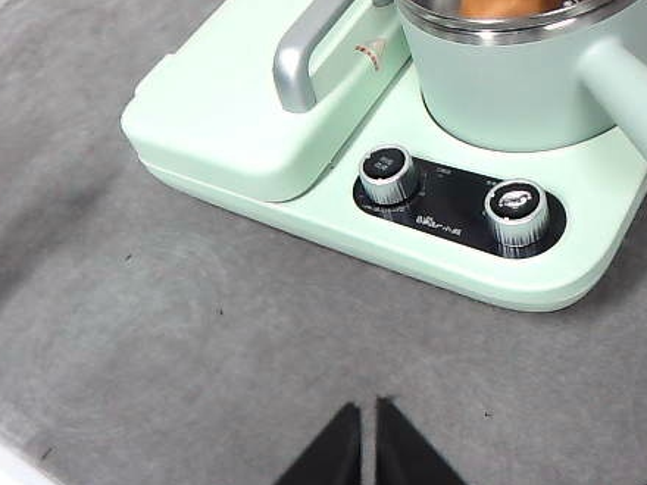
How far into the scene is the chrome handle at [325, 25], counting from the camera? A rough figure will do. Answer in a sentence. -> The distance between the lens and the chrome handle at [325, 25] is 42 centimetres.
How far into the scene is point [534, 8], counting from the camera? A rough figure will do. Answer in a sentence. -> The distance between the lens and point [534, 8] is 36 centimetres.
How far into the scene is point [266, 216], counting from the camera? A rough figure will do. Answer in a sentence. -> The distance between the lens and point [266, 216] is 46 centimetres.
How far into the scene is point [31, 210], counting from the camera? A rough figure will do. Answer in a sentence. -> The distance between the lens and point [31, 210] is 61 centimetres.
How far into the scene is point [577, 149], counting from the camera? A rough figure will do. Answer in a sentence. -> The distance between the lens and point [577, 149] is 38 centimetres.
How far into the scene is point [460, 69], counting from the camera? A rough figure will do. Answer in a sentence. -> The distance between the lens and point [460, 69] is 36 centimetres.
